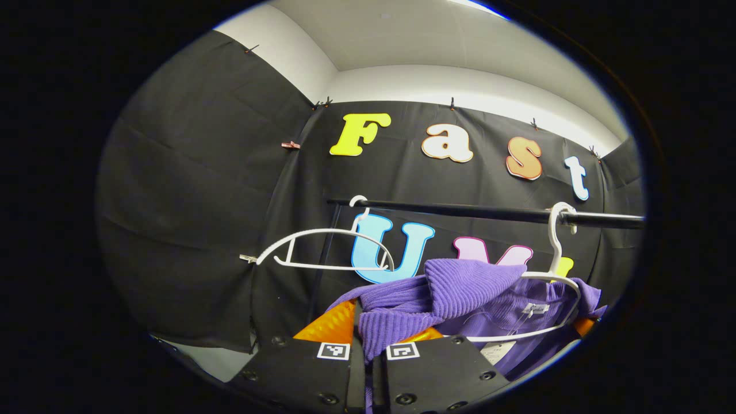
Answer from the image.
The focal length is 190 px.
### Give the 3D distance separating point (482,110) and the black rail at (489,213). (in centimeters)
98.4 cm

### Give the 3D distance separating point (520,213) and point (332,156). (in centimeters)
89.2 cm

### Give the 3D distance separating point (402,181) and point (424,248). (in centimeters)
32.7 cm

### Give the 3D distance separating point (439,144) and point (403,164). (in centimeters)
20.8 cm

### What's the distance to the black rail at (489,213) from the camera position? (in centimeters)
19.2 cm

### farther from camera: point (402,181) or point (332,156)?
point (332,156)

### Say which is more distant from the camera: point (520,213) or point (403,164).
point (403,164)

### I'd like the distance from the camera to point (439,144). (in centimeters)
75.5 cm

